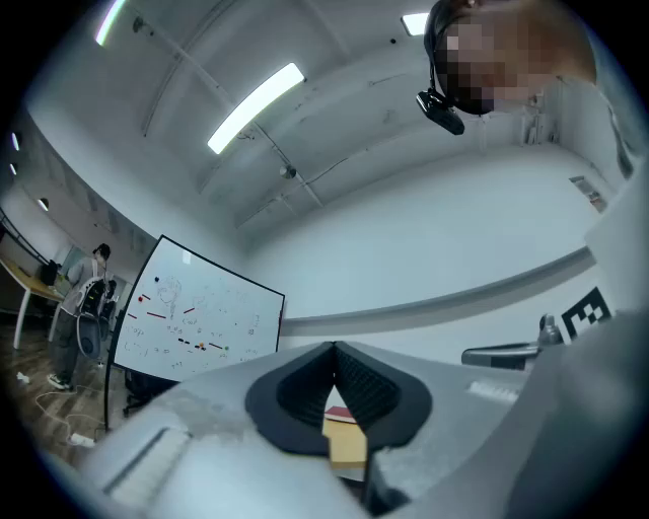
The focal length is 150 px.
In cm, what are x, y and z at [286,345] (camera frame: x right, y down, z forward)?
(-43.1, 85.5, 143.2)

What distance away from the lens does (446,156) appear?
1.321m

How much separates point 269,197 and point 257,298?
1.678 meters

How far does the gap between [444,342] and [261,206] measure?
9.043 ft

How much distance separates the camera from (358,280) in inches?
47.62

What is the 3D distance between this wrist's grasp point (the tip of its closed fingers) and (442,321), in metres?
1.119

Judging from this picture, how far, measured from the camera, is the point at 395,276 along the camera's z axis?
3.470 ft

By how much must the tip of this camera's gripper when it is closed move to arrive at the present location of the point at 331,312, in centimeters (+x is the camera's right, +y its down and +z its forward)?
(1.5, 35.1, 108.0)

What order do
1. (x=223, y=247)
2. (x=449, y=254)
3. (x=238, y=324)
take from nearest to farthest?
(x=449, y=254) < (x=238, y=324) < (x=223, y=247)

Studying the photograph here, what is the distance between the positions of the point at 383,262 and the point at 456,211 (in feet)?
2.516

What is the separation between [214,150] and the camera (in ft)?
3.929

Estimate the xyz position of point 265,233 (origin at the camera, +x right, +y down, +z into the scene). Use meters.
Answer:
(-1.175, -0.540, 2.694)

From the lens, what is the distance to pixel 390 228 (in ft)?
4.217

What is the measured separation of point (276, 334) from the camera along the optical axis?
125.7cm

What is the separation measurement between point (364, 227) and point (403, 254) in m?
0.506

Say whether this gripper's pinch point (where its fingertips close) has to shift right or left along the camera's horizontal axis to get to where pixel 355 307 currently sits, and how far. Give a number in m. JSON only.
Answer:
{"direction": "right", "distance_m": 0.195}

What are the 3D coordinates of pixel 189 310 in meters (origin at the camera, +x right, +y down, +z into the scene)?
(-0.906, 0.315, 0.765)

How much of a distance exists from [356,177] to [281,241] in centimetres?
137.2

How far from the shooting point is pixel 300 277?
5.216 feet

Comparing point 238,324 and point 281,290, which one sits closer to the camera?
point 238,324

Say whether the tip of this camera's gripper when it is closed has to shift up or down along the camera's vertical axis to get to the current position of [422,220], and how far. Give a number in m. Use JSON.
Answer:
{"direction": "up", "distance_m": 0.412}

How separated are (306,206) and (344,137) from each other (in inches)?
41.00

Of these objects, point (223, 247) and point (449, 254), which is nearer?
point (449, 254)

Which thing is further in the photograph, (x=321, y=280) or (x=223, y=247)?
(x=223, y=247)

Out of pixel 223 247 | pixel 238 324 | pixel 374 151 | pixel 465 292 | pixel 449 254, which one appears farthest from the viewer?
pixel 223 247

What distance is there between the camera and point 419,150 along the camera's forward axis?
1347 mm

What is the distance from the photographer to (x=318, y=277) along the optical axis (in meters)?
1.454
